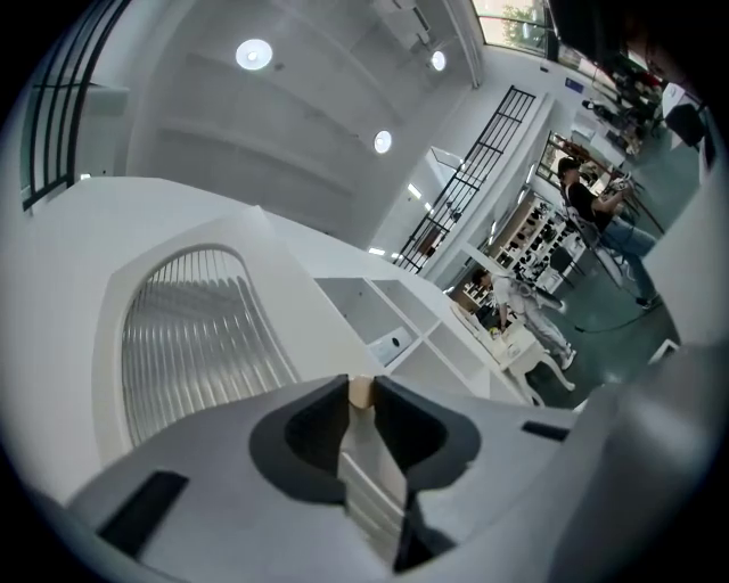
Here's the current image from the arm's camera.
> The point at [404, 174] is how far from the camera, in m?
4.819
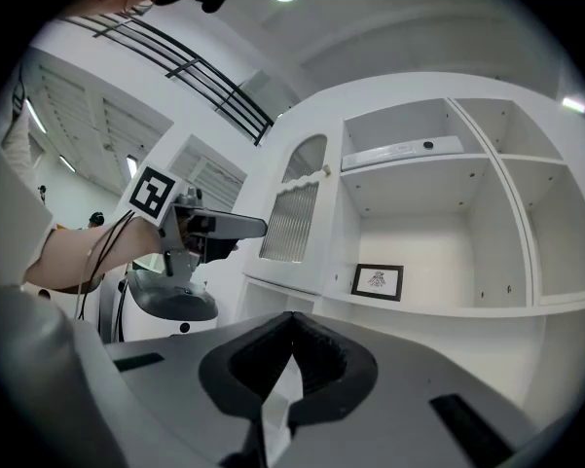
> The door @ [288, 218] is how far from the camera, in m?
0.444
